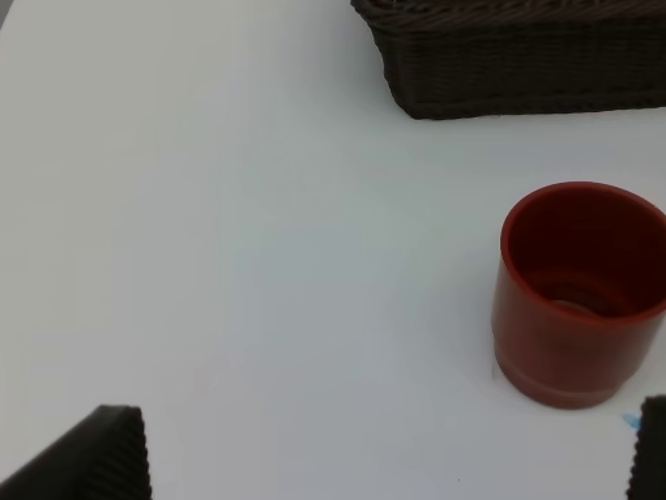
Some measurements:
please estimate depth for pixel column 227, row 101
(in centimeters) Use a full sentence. In camera coordinates, pixel column 227, row 101 has a depth of 57.0 cm.
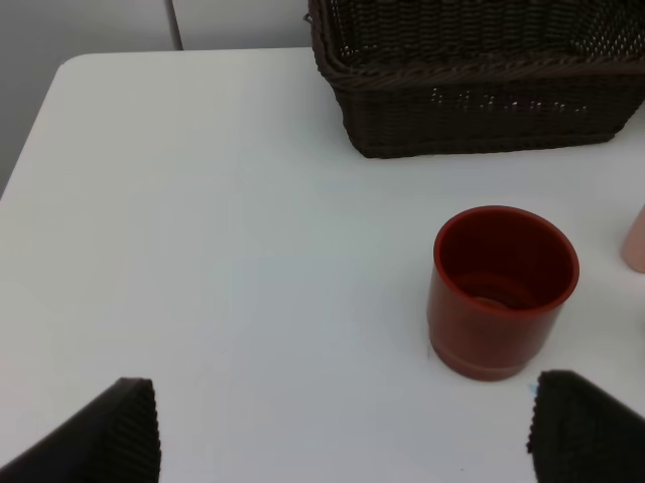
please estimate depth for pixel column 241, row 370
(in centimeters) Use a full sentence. In camera coordinates, pixel column 241, row 370 has a depth of 41.3 cm.
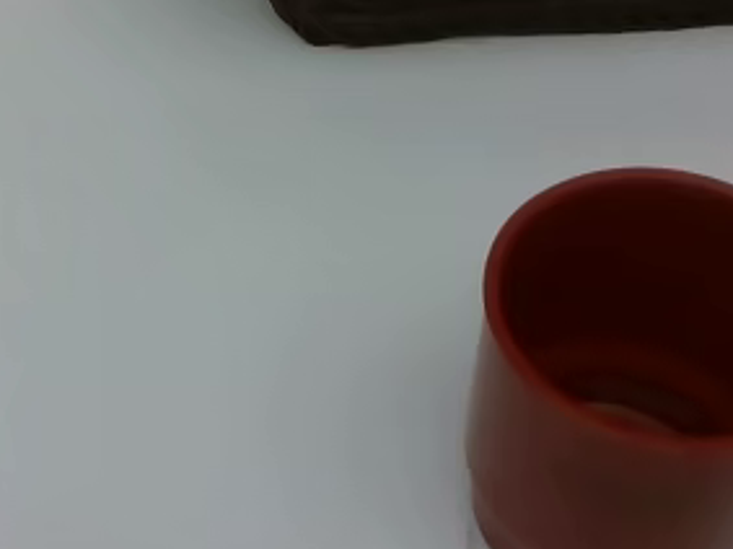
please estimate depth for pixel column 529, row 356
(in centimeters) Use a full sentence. In camera coordinates, pixel column 529, row 356 has a depth of 43.6 cm.
